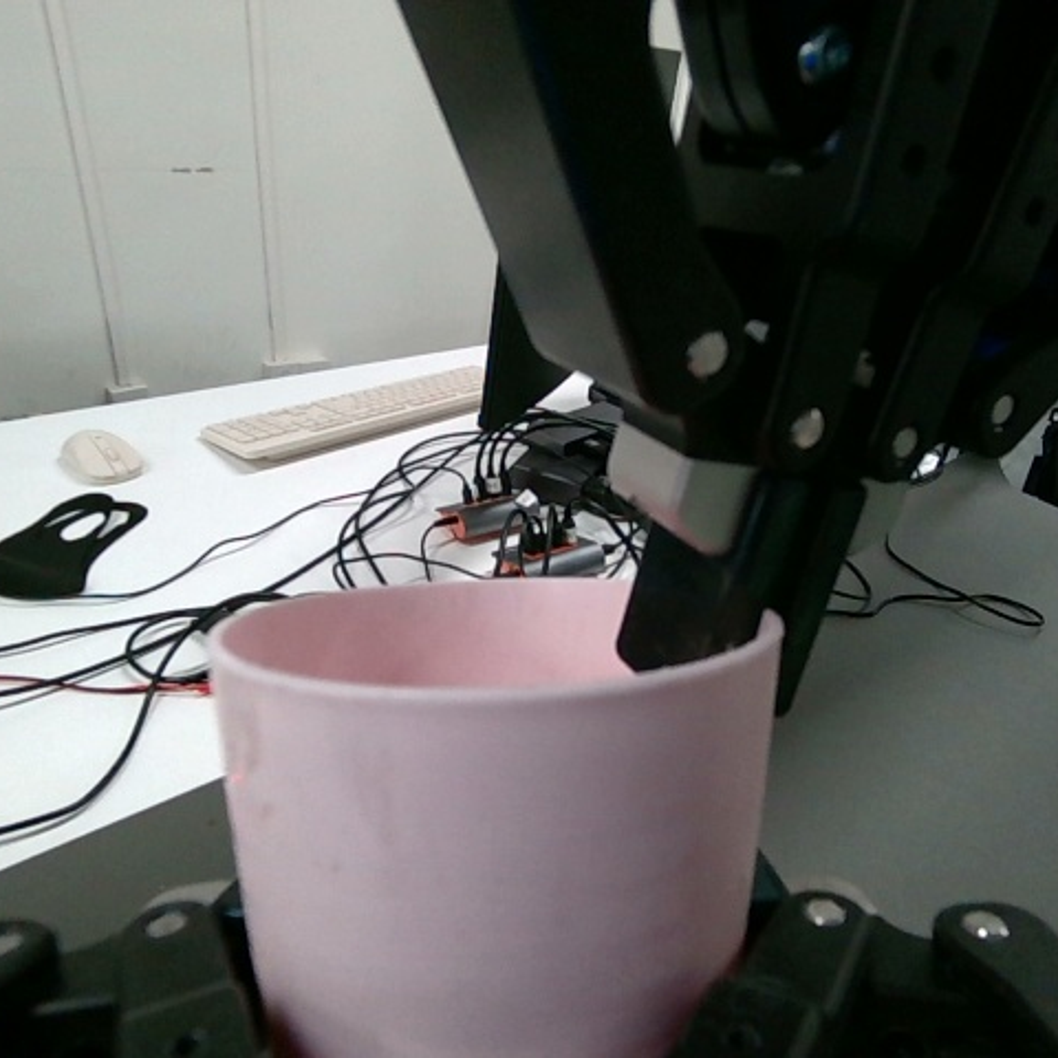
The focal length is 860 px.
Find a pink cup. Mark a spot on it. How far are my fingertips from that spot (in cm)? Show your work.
Where the fingertips would meet: pixel (524, 861), depth ~ 16.4 cm
Pink cup: pixel (494, 825), depth ~ 8.1 cm
Forward = object depth - fingertip depth = 8.1 - 16.4 = -8.3 cm
Right of the fingertips ~ 0.2 cm
Down from the fingertips ~ -3.5 cm
Total distance = sqrt(forward**2 + right**2 + down**2) = sqrt((-8.3)**2 + 0.2**2 + (-3.5)**2) = 9.0 cm
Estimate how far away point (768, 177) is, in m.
0.116
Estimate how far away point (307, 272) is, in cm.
228.1
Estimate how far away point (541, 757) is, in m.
0.080
